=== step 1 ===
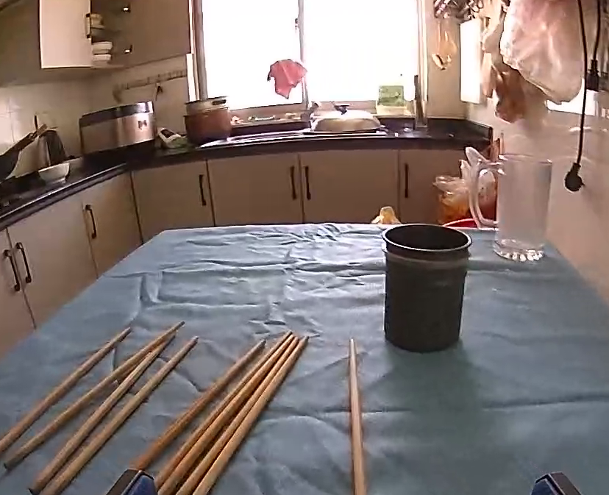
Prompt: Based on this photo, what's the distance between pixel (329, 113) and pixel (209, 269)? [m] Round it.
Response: 1.4

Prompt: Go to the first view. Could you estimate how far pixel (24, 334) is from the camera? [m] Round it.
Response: 1.2

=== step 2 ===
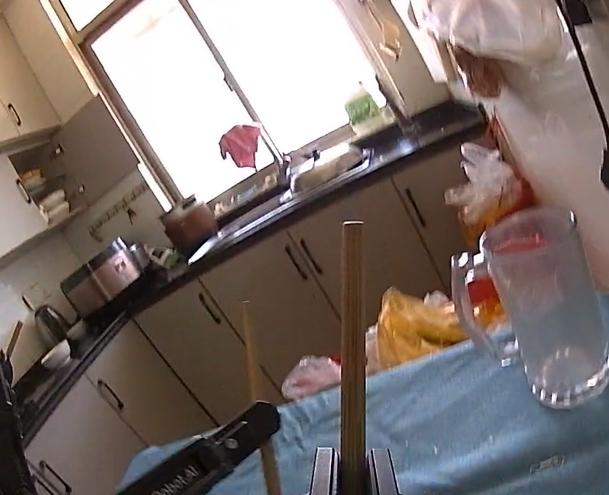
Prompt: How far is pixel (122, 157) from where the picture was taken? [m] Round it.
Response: 2.0

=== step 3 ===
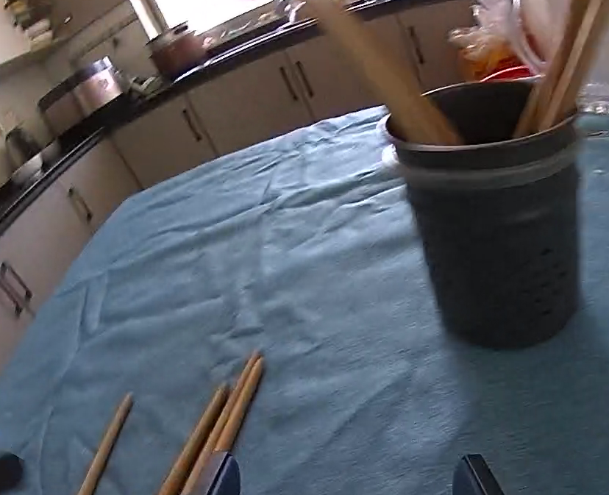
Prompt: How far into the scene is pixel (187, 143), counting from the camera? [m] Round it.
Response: 1.6

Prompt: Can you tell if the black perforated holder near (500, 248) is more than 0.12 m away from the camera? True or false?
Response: true

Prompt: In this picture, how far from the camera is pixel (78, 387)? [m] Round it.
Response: 0.3

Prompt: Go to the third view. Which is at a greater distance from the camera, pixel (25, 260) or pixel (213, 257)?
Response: pixel (25, 260)

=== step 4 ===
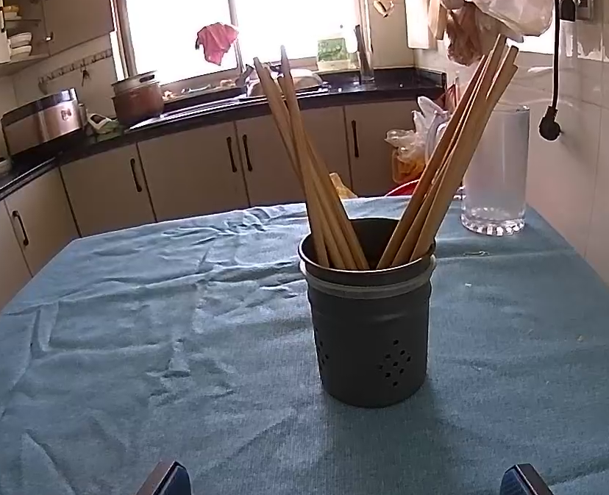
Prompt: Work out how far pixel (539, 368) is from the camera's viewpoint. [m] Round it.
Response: 0.3

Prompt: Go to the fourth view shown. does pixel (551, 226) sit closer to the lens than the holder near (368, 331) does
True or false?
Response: false

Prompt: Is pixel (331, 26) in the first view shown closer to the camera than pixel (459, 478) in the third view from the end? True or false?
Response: false

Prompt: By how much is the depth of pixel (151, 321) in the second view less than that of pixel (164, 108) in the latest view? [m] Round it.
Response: 0.3

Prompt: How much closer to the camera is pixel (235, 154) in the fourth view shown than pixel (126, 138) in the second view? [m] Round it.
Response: 0.4

